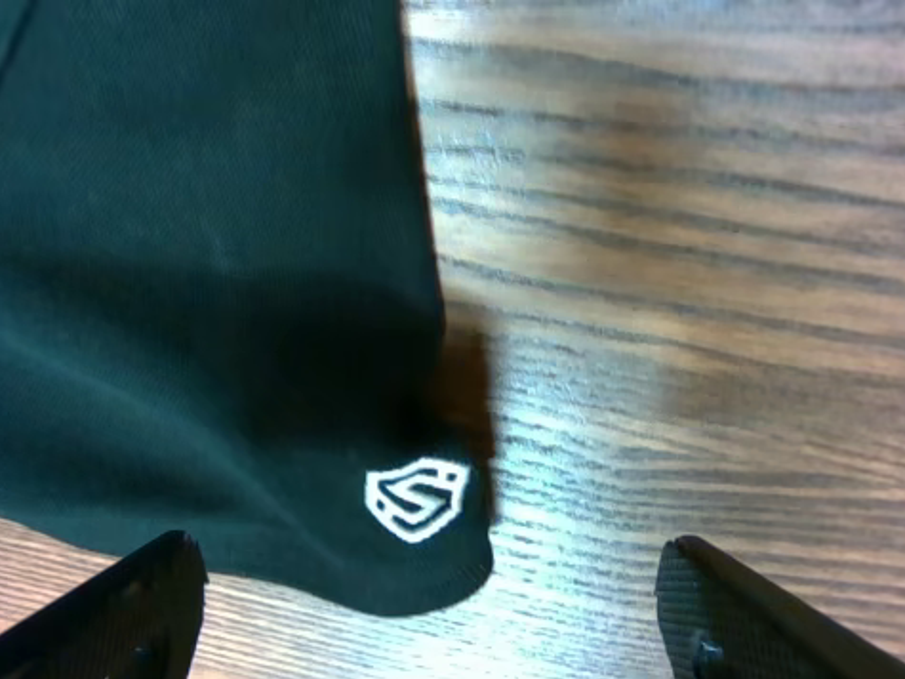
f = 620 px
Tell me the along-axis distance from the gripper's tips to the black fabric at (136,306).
Roughly 5 cm.

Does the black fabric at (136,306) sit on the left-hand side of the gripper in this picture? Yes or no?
Yes.

